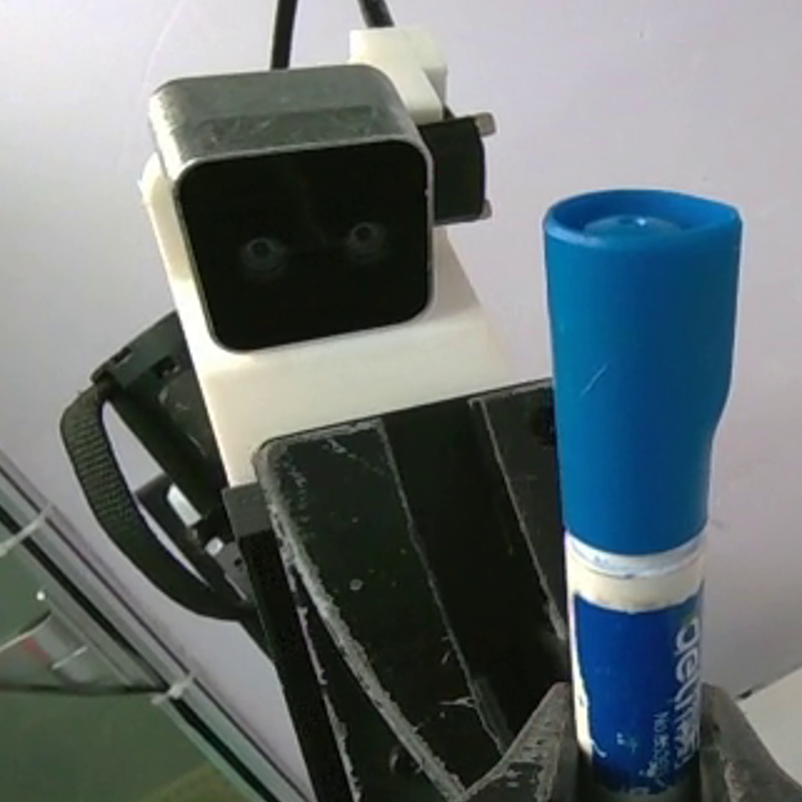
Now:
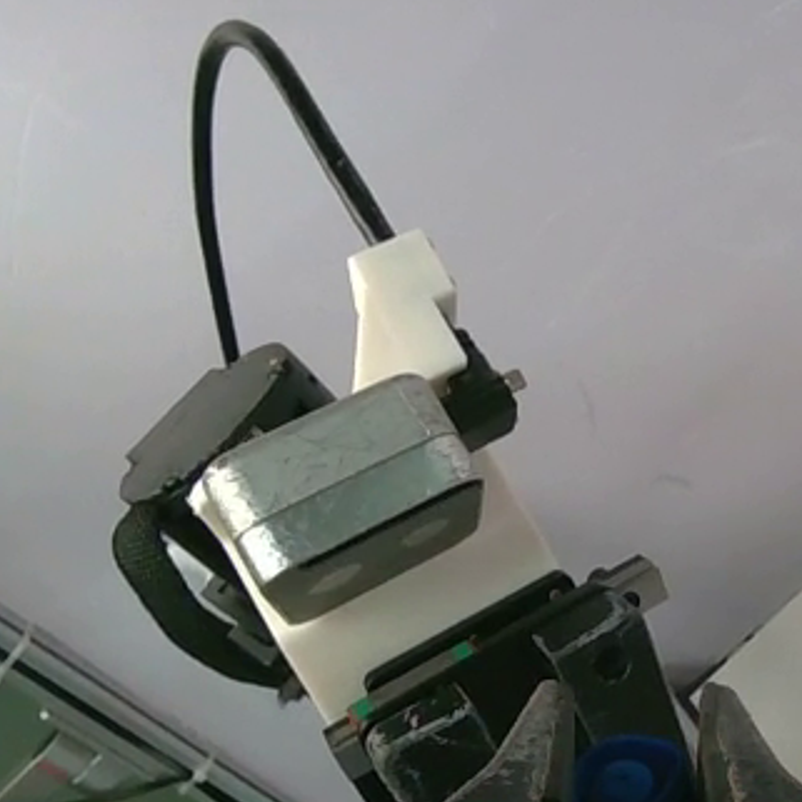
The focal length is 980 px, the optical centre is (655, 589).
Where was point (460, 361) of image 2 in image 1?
moved
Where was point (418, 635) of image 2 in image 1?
moved
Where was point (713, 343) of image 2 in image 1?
[786, 397]
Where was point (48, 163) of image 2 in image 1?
hidden
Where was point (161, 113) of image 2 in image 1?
hidden
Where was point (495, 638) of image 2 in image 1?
moved
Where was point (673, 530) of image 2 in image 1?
[699, 569]
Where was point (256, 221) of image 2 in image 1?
hidden
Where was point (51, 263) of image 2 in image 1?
hidden
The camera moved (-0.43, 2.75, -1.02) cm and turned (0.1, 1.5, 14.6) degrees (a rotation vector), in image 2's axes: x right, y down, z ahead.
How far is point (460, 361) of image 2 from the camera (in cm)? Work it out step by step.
In image 1: it moved, so can't triangulate
Depth by eye ~ 17.3 cm
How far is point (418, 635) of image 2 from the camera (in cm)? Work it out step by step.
In image 1: it moved, so can't triangulate
Depth by eye ~ 19.4 cm
